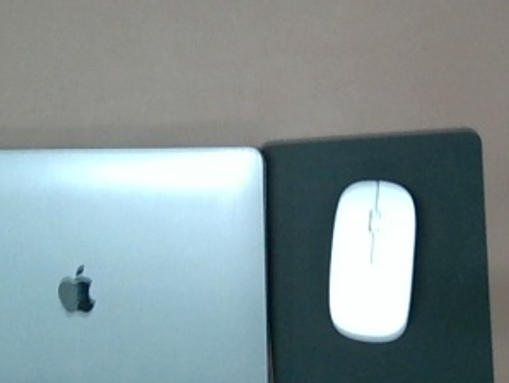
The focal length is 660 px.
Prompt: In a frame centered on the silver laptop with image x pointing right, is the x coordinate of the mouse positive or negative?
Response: Positive.

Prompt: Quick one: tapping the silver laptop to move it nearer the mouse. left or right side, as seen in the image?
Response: Left.

